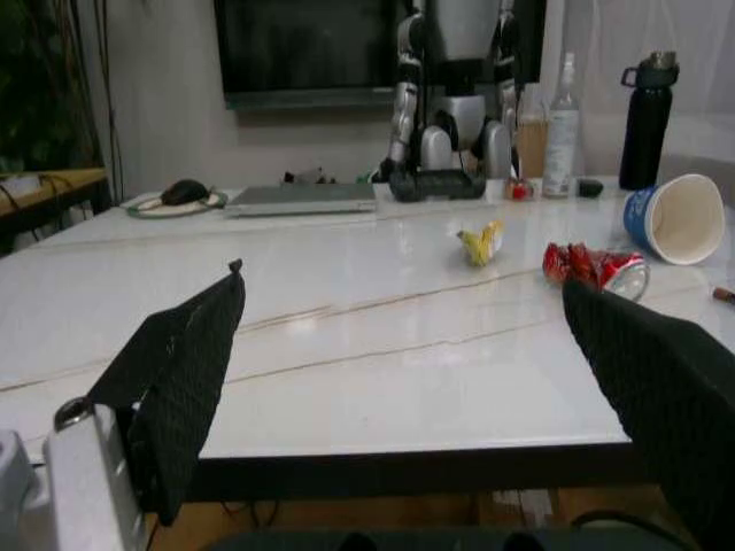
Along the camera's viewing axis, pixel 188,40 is 235.0 cm out.
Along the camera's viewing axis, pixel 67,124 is 217.6 cm out.
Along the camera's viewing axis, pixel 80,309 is 45.7 cm out.
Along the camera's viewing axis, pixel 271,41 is 226.8 cm out.
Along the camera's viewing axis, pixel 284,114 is 247.9 cm out.
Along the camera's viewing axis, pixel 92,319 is 43.5 cm out.
